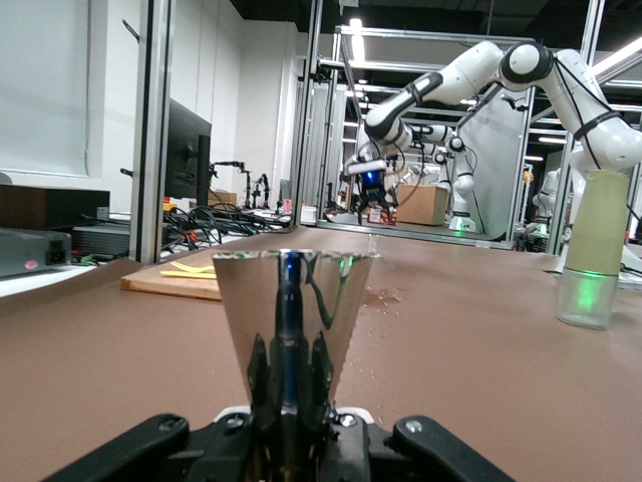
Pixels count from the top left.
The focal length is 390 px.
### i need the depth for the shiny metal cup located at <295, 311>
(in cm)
9 centimetres.

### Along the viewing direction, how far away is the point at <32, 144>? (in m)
2.47 metres.

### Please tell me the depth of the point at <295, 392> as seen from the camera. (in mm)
93 millimetres.

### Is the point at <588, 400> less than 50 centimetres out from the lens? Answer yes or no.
Yes.

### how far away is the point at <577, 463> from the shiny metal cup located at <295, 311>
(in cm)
26 centimetres.

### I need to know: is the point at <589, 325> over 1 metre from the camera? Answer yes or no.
No.

